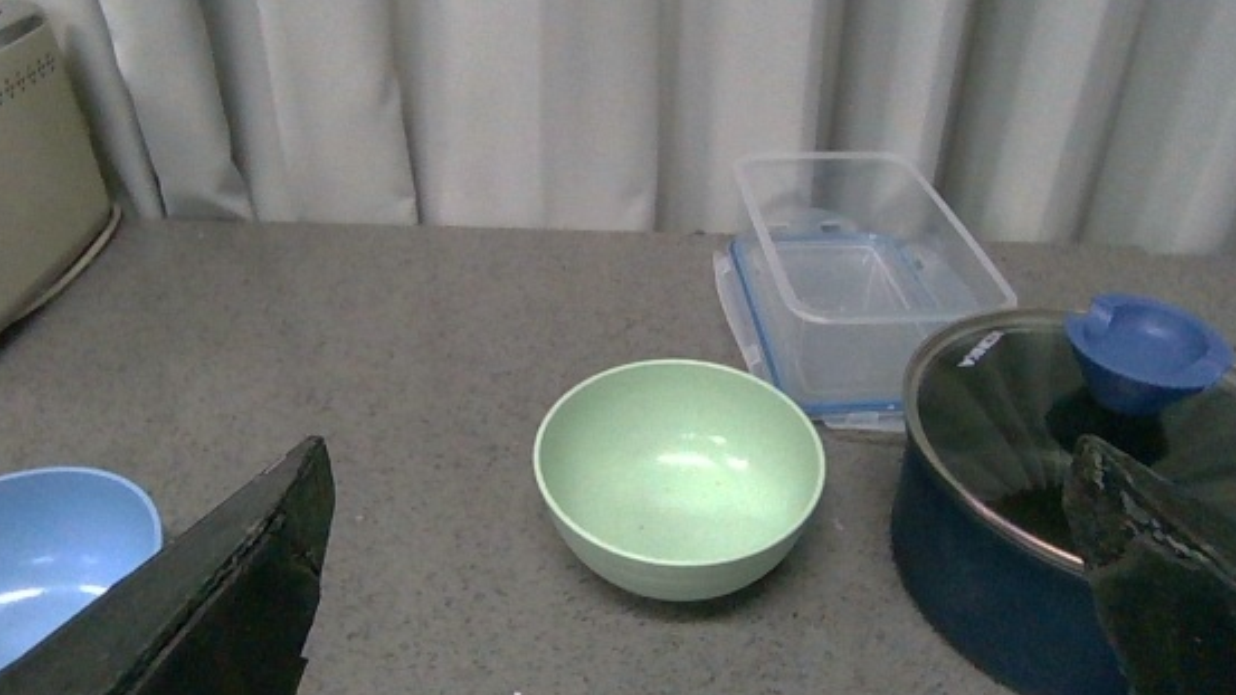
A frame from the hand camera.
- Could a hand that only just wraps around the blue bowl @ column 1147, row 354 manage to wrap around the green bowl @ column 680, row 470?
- No.
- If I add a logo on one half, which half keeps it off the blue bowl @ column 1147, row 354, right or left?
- Left.
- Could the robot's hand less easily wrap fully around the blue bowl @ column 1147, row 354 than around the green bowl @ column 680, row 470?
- No.
